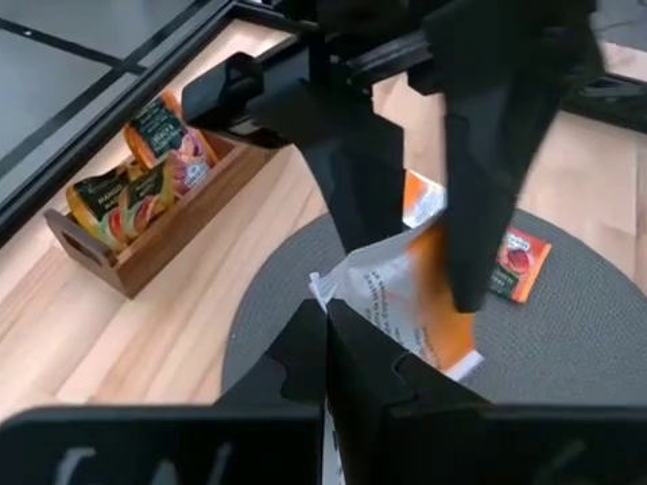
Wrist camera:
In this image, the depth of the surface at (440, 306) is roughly 13 cm.
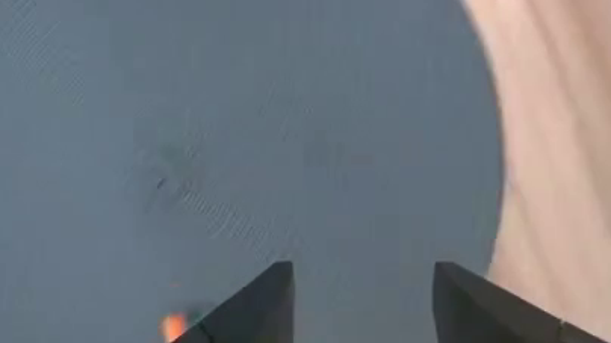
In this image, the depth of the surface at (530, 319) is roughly 7 cm.
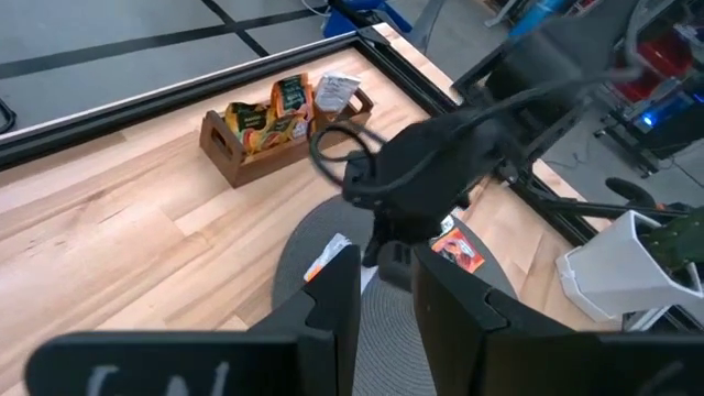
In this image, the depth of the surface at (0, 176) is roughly 33 cm.
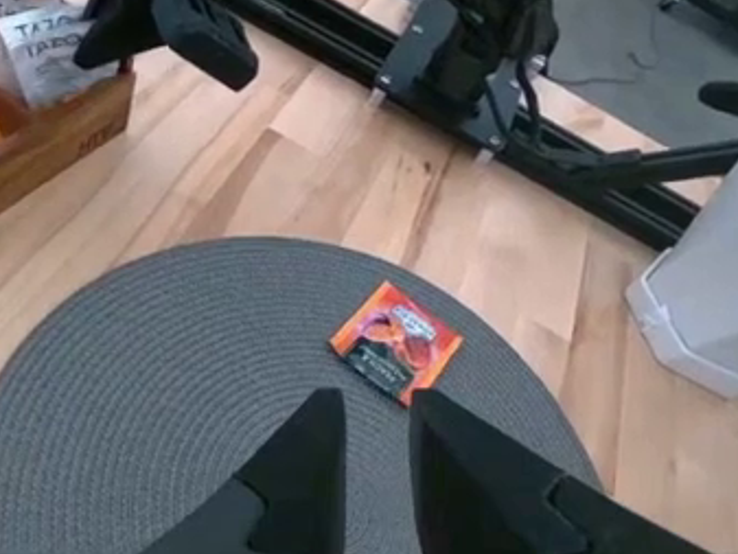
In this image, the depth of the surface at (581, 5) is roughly 322 cm.
